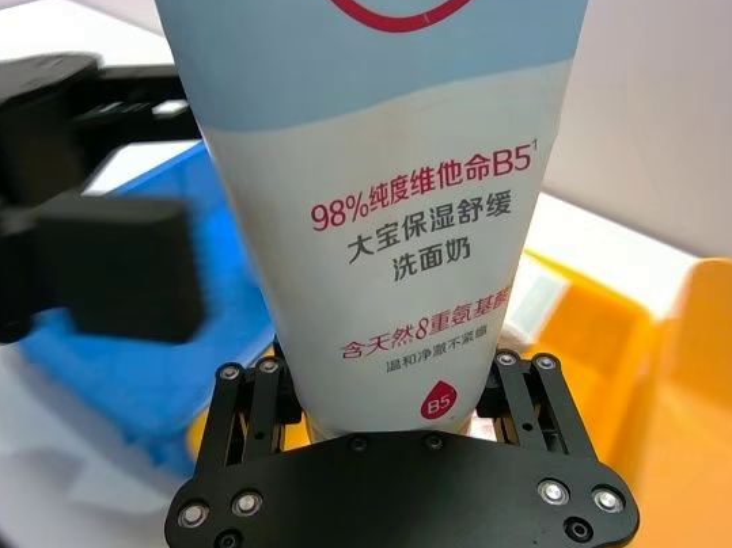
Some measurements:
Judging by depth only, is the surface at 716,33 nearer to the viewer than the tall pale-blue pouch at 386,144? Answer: no
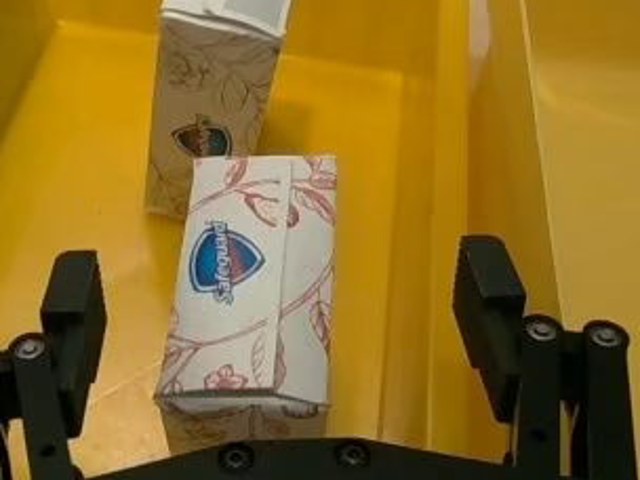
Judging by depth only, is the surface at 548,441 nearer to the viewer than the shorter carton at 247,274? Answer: yes
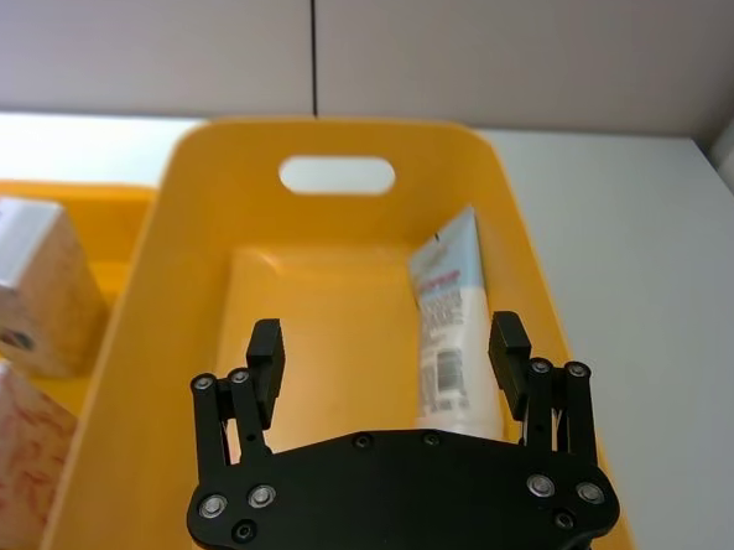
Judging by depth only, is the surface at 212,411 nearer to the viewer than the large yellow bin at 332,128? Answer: yes
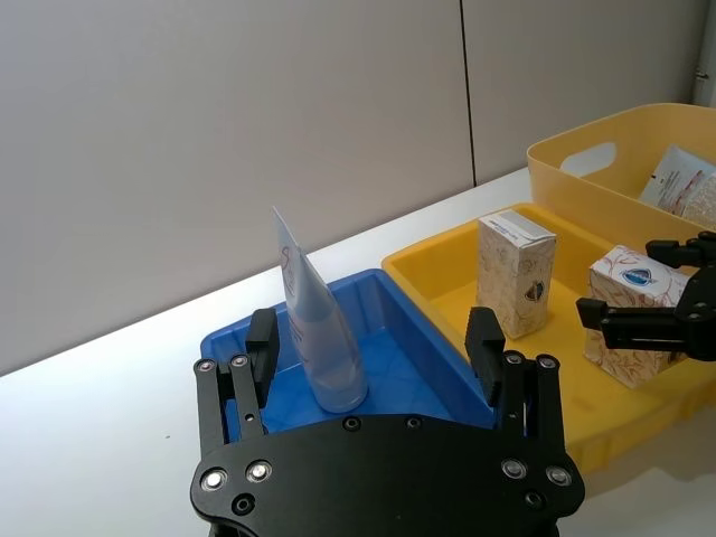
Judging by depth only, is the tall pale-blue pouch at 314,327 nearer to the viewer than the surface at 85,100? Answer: yes
